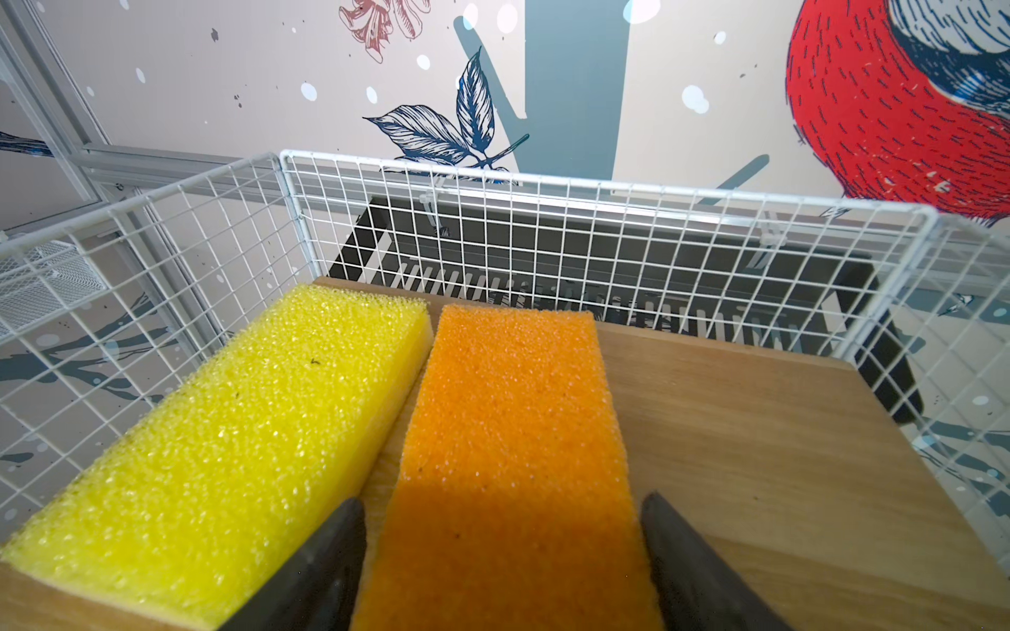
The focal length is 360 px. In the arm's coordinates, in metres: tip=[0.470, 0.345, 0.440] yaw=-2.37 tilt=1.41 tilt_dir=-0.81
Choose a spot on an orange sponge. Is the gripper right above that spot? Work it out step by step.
Orange sponge: pixel (513, 425)
Going straight down, the gripper lands at: (499, 512)
Error right in the picture: about 0.005 m
Error up in the picture: about 0.026 m
Picture right, in the arm's axes = (cos(yaw), sin(yaw)) = (cos(-2.37), sin(-2.37)) = (-0.717, -0.697)
Picture up, in the arm's axes = (-sin(yaw), cos(yaw)) = (0.697, -0.717)
Move = error right * picture right + error up * picture up = 0.005 * (-0.717, -0.697) + 0.026 * (0.697, -0.717) = (0.015, -0.022) m
Target = tip + move = (0.470, 0.345) + (0.015, -0.022) = (0.485, 0.323) m
Length of the move = sqrt(0.015^2 + (-0.022)^2) = 0.027 m
Lined up (within 0.02 m)? 0.027 >= 0.02, so no
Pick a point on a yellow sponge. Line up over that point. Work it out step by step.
Yellow sponge: pixel (230, 437)
Going straight down, the gripper lands at: (499, 512)
Error right in the picture: about -0.083 m
Error up in the picture: about 0.021 m
Picture right, in the arm's axes = (cos(yaw), sin(yaw)) = (cos(-2.37), sin(-2.37)) = (-0.717, -0.697)
Picture up, in the arm's axes = (-sin(yaw), cos(yaw)) = (0.697, -0.717)
Move = error right * picture right + error up * picture up = -0.083 * (-0.717, -0.697) + 0.021 * (0.697, -0.717) = (0.074, 0.043) m
Target = tip + move = (0.470, 0.345) + (0.074, 0.043) = (0.544, 0.388) m
Length of the move = sqrt(0.074^2 + 0.043^2) = 0.086 m
Lined up before moving (within 0.02 m)? 0.086 >= 0.02, so no
